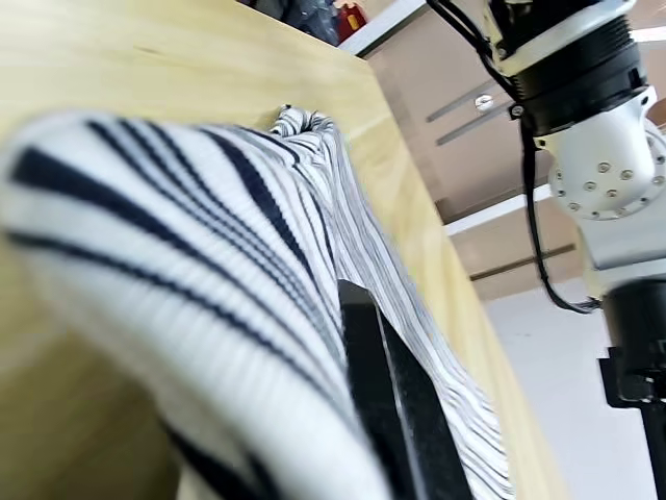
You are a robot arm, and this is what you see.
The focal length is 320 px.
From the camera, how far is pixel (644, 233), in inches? Maybe 7.4 in.
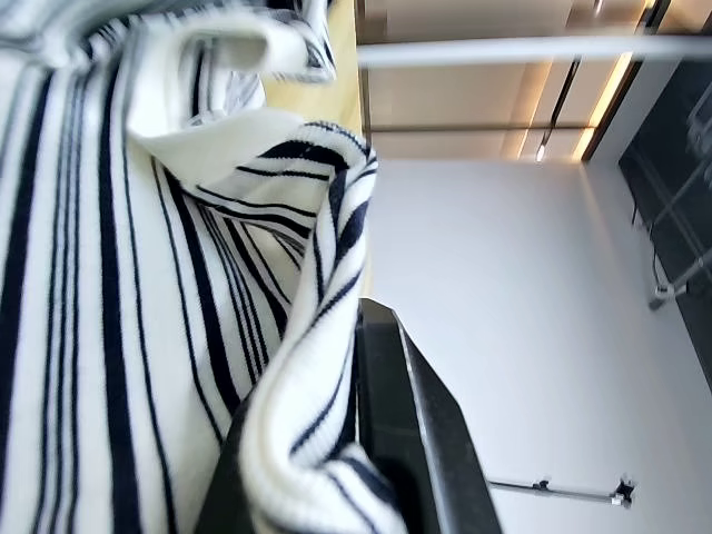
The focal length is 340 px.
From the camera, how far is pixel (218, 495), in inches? Maybe 2.3 in.
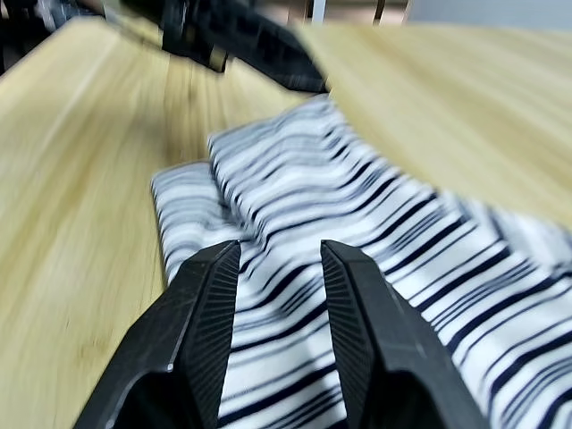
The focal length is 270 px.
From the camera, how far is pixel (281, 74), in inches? Maybe 6.8 in.
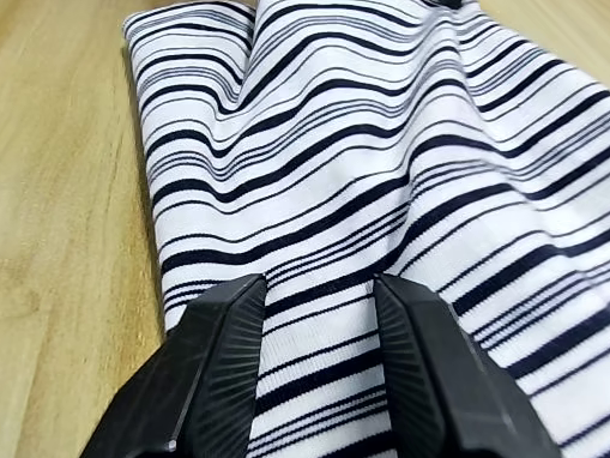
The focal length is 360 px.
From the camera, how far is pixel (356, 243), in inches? Maybe 4.3 in.
